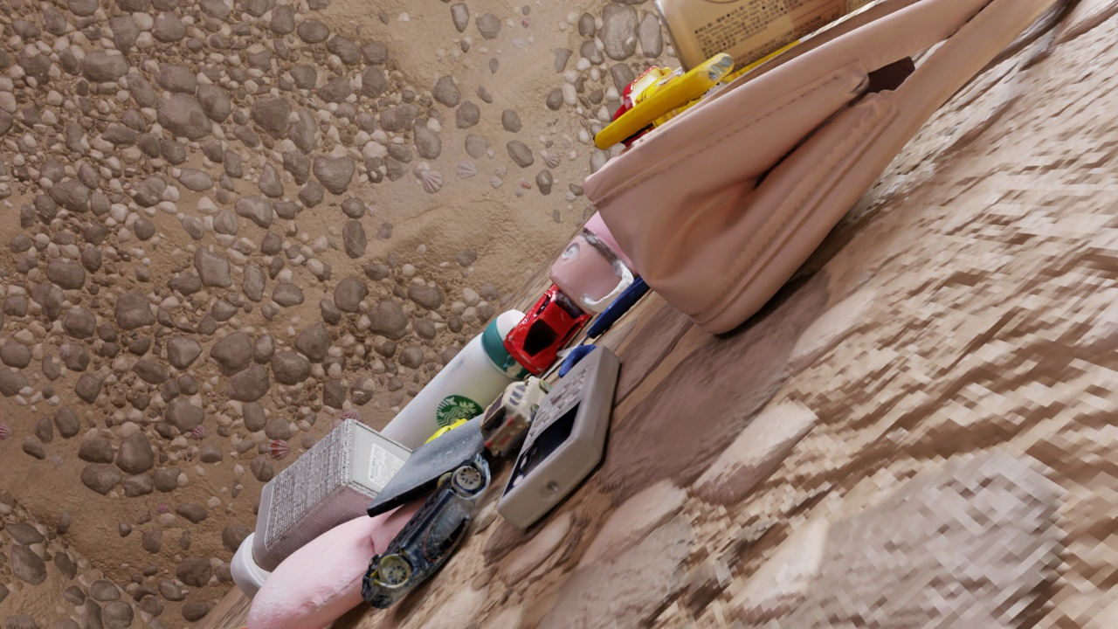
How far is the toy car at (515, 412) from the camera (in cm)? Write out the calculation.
Edge pixels: (532, 376), (492, 456)
True size across the line of sight ≈ 6.1 cm
Size in pixels = sqrt((532 - 492)^2 + (456 - 376)^2) = 89 px
Focal length ≈ 800 px
Distance from the camera = focal length * true size / size in pixels = 800 * 6.1 / 89 = 54.8 cm
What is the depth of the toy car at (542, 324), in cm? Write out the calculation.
Edge pixels: (572, 301), (517, 362)
True size across the line of sight ≈ 7.5 cm
Size in pixels = sqrt((572 - 517)^2 + (362 - 301)^2) = 82 px
Distance from the camera = focal length * true size / size in pixels = 800 * 7.5 / 82 = 73.2 cm
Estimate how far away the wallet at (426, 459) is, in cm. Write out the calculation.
Edge pixels: (367, 510), (480, 428)
True size across the line of sight ≈ 10.3 cm
Size in pixels = sqrt((480 - 367)^2 + (510 - 428)^2) = 140 px
Distance from the camera = focal length * true size / size in pixels = 800 * 10.3 / 140 = 58.9 cm
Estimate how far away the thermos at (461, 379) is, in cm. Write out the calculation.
Edge pixels: (392, 440), (524, 313)
True size across the line of sight ≈ 18.4 cm
Size in pixels = sqrt((524 - 392)^2 + (440 - 313)^2) = 183 px
Distance from the camera = focal length * true size / size in pixels = 800 * 18.4 / 183 = 80.4 cm
